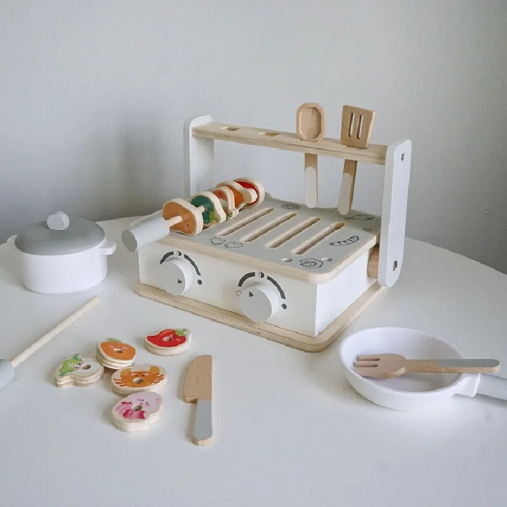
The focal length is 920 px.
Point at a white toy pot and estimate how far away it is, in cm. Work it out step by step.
Pixel: (62, 255)
Edges: (19, 260), (115, 248)
Size in the image = √((115 - 19)² + (260 - 248)²) = 97 px
True size ≈ 9.7 cm
Distance from the camera = focal length × true size / size in the image = 920 × 9.7 / 97 = 92.0 cm
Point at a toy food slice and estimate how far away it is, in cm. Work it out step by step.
Pixel: (138, 379)
Edges: (111, 383), (166, 374)
Size in the image = √((166 - 111)² + (383 - 374)²) = 56 px
True size ≈ 4.7 cm
Distance from the camera = focal length × true size / size in the image = 920 × 4.7 / 56 = 77.2 cm
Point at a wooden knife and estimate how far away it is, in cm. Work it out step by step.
Pixel: (201, 397)
Edges: (198, 357), (203, 445)
Size in the image = √((203 - 198)² + (445 - 357)²) = 88 px
True size ≈ 7.3 cm
Distance from the camera = focal length × true size / size in the image = 920 × 7.3 / 88 = 76.3 cm
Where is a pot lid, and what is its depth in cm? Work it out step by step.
Pixel: (60, 236)
Edges: (14, 241), (103, 231)
Size in the image = √((103 - 14)² + (241 - 231)²) = 90 px
True size ≈ 9.0 cm
Distance from the camera = focal length × true size / size in the image = 920 × 9.0 / 90 = 92.0 cm
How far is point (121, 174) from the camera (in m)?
1.21
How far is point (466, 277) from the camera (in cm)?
98.5
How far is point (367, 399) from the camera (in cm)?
76.2
